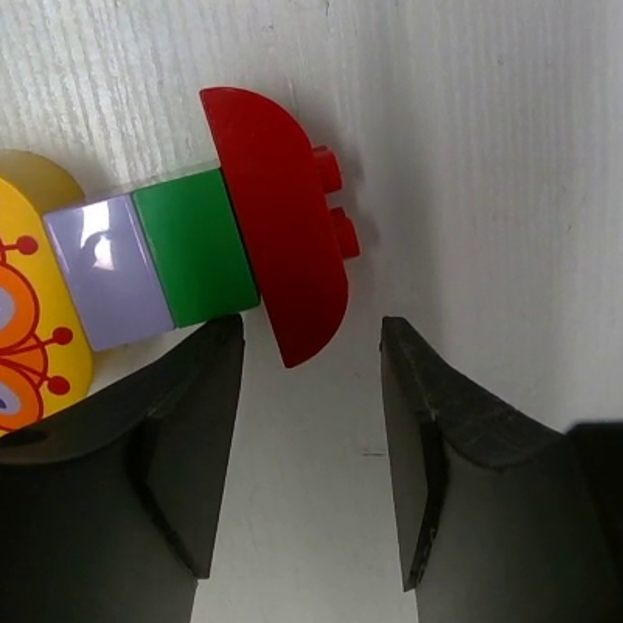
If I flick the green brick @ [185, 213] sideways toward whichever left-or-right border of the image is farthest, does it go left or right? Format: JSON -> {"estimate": "right"}
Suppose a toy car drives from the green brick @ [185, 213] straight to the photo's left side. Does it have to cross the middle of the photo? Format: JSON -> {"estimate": "no"}
